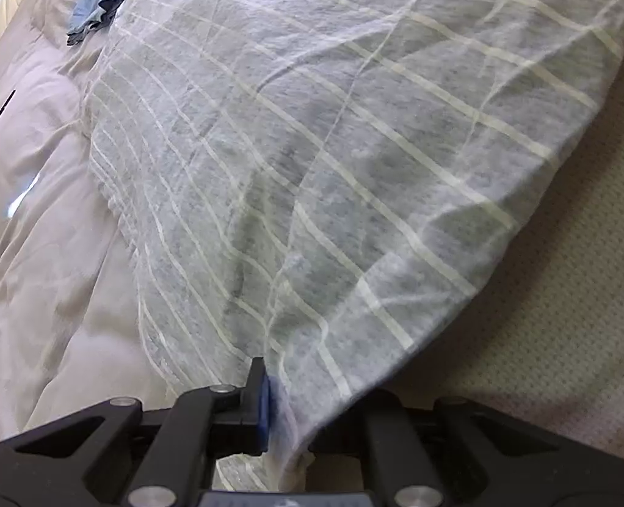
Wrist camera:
i need the depth for the spot at [613, 364]
Options: 6.8 inches | 3.3 inches
3.3 inches
camera to the light grey duvet near [9, 266] distance pls
Options: 4.6 inches | 20.5 inches | 9.8 inches | 43.1 inches
20.5 inches
Find the depth of the spot at [228, 172].
Options: 3.5 inches | 6.6 inches | 1.8 inches | 12.6 inches
6.6 inches
Work out how far the spot at [306, 256] is from the camera's viewpoint.
Options: 4.7 inches | 10.3 inches | 2.1 inches
4.7 inches
Tell me the distance from the camera to the spot at [514, 128].
Options: 7.2 inches | 28.8 inches | 14.4 inches | 3.6 inches
3.6 inches
Give me the depth of the spot at [473, 246].
Options: 1.9 inches | 3.6 inches | 6.7 inches | 1.0 inches
3.6 inches
Range to the spot at [404, 54]?
Options: 4.7 inches | 6.9 inches | 10.2 inches
4.7 inches
Check: the spot at [483, 123] nearer than 9 inches to camera?
Options: Yes | No
Yes
